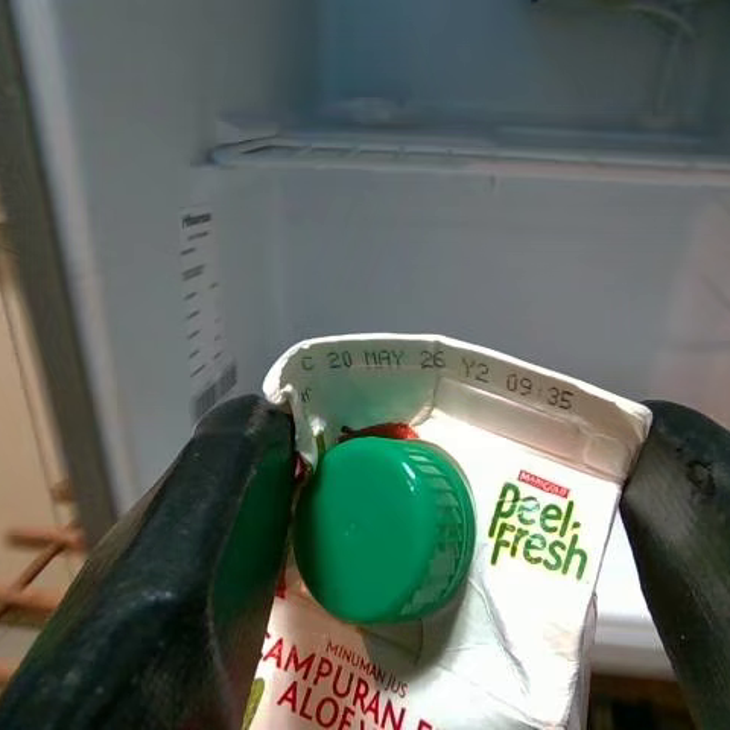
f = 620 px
the green cap z distance from camera: 3.3 inches
true width of the green cap: 1.0 inches
